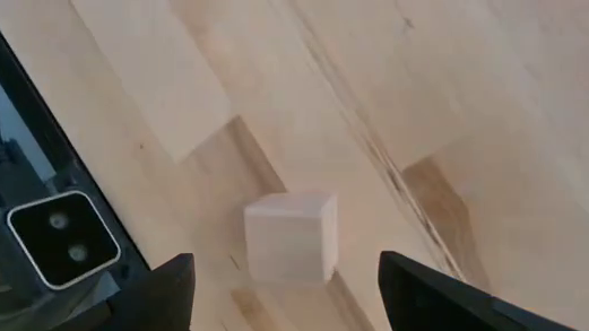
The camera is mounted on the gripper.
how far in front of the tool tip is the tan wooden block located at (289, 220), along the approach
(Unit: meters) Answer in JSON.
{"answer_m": 0.030}

